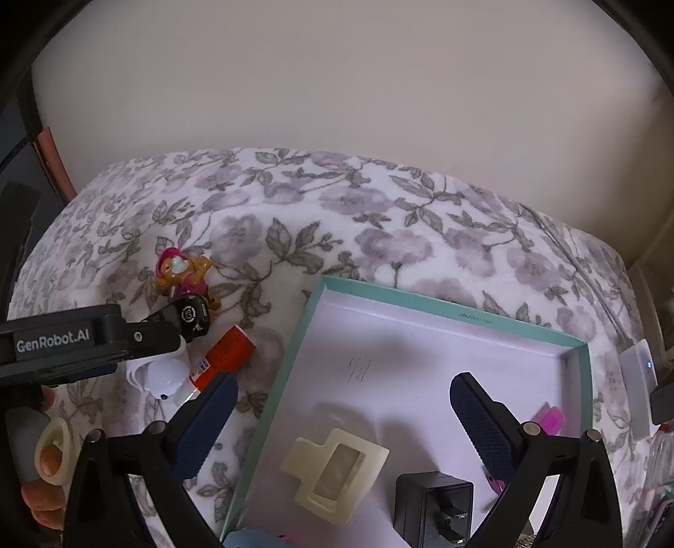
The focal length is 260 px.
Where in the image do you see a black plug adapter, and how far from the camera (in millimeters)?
[434, 506], 81 millimeters

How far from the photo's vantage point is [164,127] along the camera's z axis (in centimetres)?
37.8

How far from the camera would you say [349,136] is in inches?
12.79

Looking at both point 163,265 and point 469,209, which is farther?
point 469,209

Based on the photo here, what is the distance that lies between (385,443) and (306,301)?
121 millimetres

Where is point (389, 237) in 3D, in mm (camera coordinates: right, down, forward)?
(45, -57, 240)

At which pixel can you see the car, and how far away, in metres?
[190,321], 0.159 metres

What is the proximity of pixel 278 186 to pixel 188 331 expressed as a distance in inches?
8.35

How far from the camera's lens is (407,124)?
284 millimetres

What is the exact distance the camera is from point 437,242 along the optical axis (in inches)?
9.34

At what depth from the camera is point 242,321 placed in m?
0.19

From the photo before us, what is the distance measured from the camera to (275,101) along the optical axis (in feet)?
1.00

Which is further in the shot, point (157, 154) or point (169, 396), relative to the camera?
point (157, 154)

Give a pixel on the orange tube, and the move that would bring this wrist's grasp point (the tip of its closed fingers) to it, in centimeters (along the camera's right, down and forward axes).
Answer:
[226,358], offset (-7.8, 0.5, 2.8)

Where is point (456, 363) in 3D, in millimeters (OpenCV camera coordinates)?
(82, 48, 171)

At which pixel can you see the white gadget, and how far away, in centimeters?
(160, 373), 15.0 centimeters

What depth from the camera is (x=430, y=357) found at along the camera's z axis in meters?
0.17

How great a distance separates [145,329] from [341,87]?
356 mm

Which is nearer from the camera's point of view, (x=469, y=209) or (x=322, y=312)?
(x=322, y=312)

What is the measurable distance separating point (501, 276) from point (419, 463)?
182 mm

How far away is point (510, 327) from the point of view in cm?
16.4
